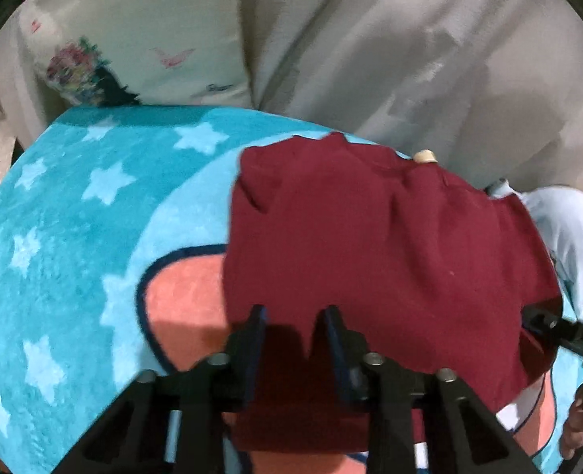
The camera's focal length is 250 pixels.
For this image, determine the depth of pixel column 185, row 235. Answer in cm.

17.1

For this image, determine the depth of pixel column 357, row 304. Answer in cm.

13.6

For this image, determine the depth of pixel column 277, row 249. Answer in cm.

15.2

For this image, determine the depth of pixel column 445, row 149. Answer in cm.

30.0

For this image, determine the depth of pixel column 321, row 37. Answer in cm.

21.5

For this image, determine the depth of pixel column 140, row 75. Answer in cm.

18.4

